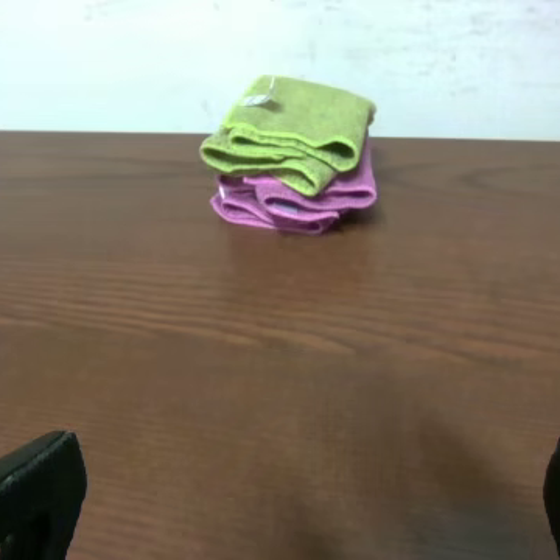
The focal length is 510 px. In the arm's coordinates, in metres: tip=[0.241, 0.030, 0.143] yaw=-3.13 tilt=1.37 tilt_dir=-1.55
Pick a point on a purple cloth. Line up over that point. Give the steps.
Purple cloth: at (255, 203)
Where the gripper would land: below the picture
Offset right in the picture: about -0.049 m
Offset up in the picture: about 0.325 m
Picture right, in the arm's axes = (cos(yaw), sin(yaw)) = (cos(-3.13), sin(-3.13)) = (-1.000, -0.012)
Picture up, in the arm's axes = (-sin(yaw), cos(yaw)) = (0.012, -1.000)
Move = offset right * picture right + offset up * picture up = -0.049 * (-1.000, -0.012) + 0.325 * (0.012, -1.000) = (0.053, -0.324) m
Goal = tip + move = (0.241, 0.030) + (0.053, -0.324) = (0.294, -0.294) m
Length of the move = sqrt(0.053^2 + (-0.324)^2) = 0.328 m
Lined up to begin with (within 0.02 m)? 0.328 >= 0.02, so no
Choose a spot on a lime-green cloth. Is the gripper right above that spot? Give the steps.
Lime-green cloth: at (291, 139)
Where the gripper would land: below the picture
Offset right in the picture: about -0.016 m
Offset up in the picture: about 0.322 m
Picture right, in the arm's axes = (cos(yaw), sin(yaw)) = (cos(-3.13), sin(-3.13)) = (-1.000, -0.012)
Picture up, in the arm's axes = (-sin(yaw), cos(yaw)) = (0.012, -1.000)
Move = offset right * picture right + offset up * picture up = -0.016 * (-1.000, -0.012) + 0.322 * (0.012, -1.000) = (0.020, -0.322) m
Goal = tip + move = (0.241, 0.030) + (0.020, -0.322) = (0.261, -0.292) m
Length of the move = sqrt(0.020^2 + (-0.322)^2) = 0.323 m
Lined up (within 0.02 m)? 0.323 >= 0.02, so no
